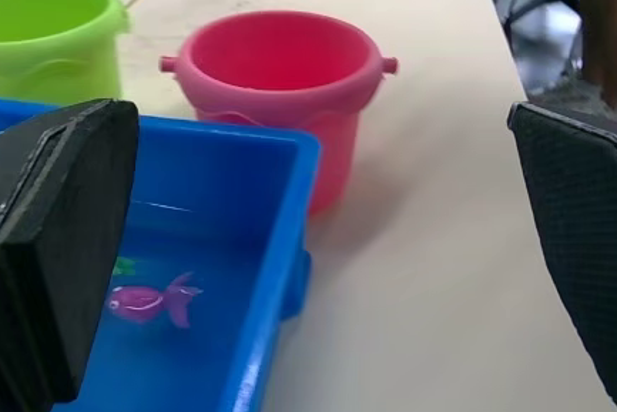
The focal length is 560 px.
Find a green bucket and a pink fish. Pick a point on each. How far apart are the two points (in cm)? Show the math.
Green bucket: pixel (61, 47), depth ≈ 32.3 cm
Pink fish: pixel (138, 304), depth ≈ 25.5 cm
Offset across the image ≈ 14.5 cm
Depth offset = 32.3 − 25.5 = 6.8 cm
Straight-line distance = √(offset across the image² + depth offset²) = √(14.5² + 6.8²) = 16.0 cm
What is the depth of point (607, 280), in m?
0.072
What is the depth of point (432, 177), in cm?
36.6
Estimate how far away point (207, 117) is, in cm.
29.2
